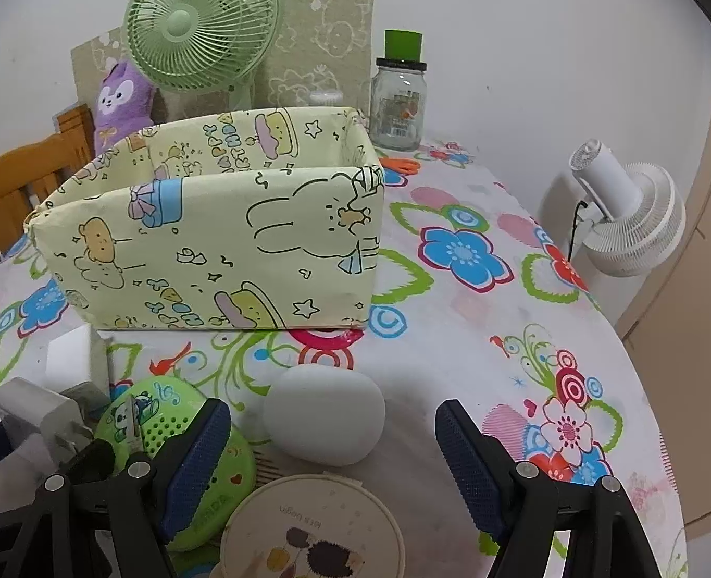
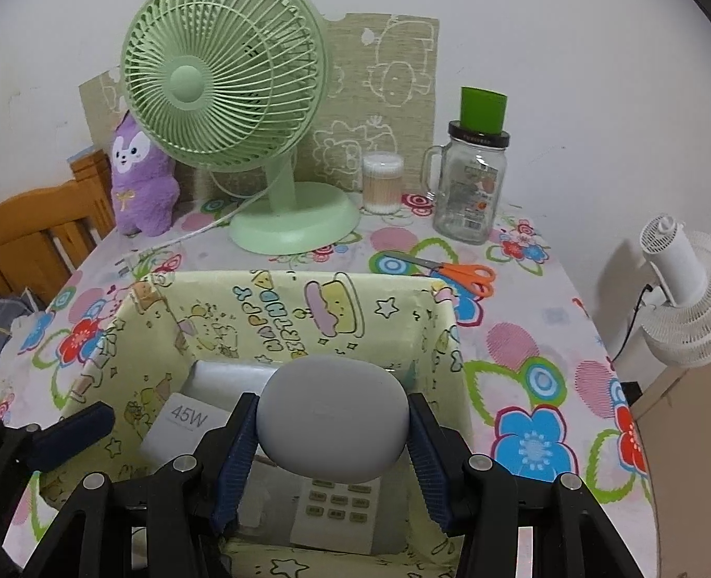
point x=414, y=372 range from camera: 19.0cm
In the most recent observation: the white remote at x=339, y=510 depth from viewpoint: 14.1cm
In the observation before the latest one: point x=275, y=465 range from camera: 12.5cm
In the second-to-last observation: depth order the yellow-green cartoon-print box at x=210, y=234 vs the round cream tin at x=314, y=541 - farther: the yellow-green cartoon-print box
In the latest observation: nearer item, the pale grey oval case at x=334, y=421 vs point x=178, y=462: point x=178, y=462
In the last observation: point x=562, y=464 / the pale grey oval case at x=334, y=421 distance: 19.9cm
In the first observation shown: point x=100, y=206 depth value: 10.9cm
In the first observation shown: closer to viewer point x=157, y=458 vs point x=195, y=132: point x=157, y=458
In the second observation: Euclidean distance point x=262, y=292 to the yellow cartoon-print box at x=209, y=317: 4.7cm
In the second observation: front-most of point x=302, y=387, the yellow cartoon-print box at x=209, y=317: point x=302, y=387
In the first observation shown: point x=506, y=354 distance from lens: 18.1cm
